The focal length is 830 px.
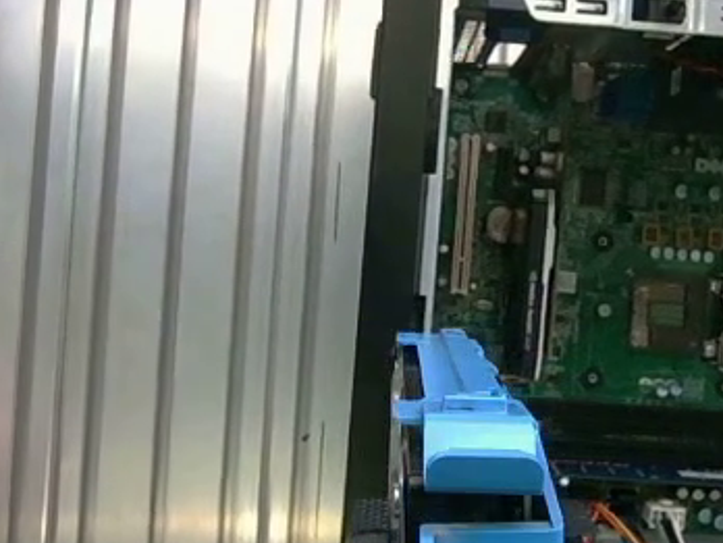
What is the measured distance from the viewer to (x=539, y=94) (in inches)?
17.25

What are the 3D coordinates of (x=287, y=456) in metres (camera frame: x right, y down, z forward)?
(-0.041, 0.104, 0.476)

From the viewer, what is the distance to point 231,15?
1.535 feet

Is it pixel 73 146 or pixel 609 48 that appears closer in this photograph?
pixel 609 48

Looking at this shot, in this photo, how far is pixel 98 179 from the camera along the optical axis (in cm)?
47.5

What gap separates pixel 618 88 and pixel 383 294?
0.670 ft

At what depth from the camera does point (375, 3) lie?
1.522ft

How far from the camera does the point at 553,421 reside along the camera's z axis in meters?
0.442

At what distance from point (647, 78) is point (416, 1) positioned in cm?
16.2

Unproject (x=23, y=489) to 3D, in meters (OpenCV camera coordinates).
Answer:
(-0.191, 0.123, 0.485)

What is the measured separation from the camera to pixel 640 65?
39.1 cm

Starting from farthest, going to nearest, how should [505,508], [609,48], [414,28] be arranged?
[609,48] → [414,28] → [505,508]

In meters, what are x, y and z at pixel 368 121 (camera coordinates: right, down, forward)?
(0.004, -0.085, 0.467)

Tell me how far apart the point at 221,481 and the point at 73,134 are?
21.4 cm

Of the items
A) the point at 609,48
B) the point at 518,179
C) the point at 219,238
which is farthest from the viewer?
the point at 219,238

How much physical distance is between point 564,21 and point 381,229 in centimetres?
9.9

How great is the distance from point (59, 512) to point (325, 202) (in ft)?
0.758

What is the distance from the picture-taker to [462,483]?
12.6cm

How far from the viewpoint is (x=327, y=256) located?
0.471 m

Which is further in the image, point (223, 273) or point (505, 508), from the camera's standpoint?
point (223, 273)

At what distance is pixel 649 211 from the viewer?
443mm

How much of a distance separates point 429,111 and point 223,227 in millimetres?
210

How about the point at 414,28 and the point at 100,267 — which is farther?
the point at 100,267
